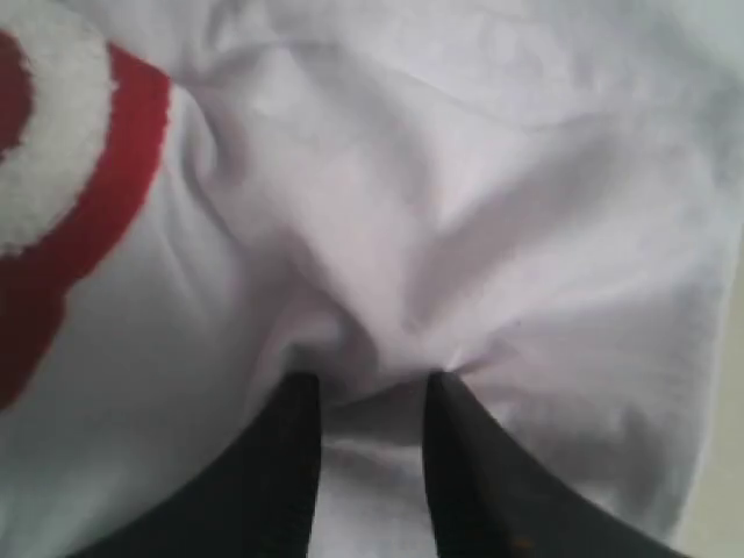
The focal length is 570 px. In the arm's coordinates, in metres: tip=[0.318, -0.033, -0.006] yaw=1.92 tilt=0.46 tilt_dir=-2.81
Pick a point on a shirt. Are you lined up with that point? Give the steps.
Shirt: pixel (465, 174)
Spot straight below the gripper: (377, 415)
Gap right in the picture: about 0.018 m
Gap up in the picture: about 0.053 m
Picture right, in the arm's axes = (cos(yaw), sin(yaw)) = (cos(1.92), sin(1.92)) = (-0.342, 0.940)
Picture up, in the arm's axes = (-sin(yaw), cos(yaw)) = (-0.940, -0.342)
Move = gap right * picture right + gap up * picture up = 0.018 * (-0.342, 0.940) + 0.053 * (-0.940, -0.342) = (-0.056, -0.001) m
Goal = tip + move = (0.318, -0.033) + (-0.056, -0.001) = (0.262, -0.034) m
Distance to move = sqrt((-0.056)^2 + (-0.001)^2) = 0.056 m
Lined up (within 0.02 m)? 0.056 >= 0.02, so no
